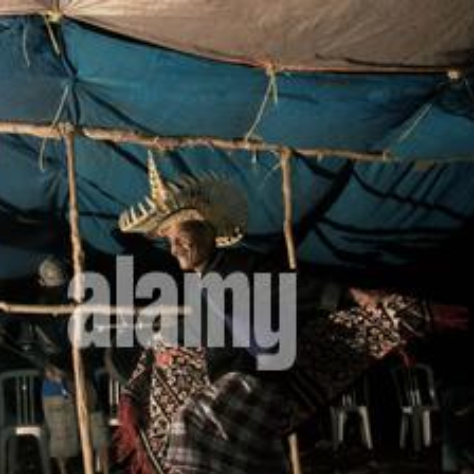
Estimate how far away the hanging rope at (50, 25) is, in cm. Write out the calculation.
Endpoints: (47, 7), (61, 56)
Actual size ≈ 25.7 cm
Apparent size = √((61 - 47)² + (56 - 7)²) = 51 px
Focal length ≈ 770 px
Distance = focal length · actual size / apparent size = 770 · 25.7 / 51 = 388.0 cm
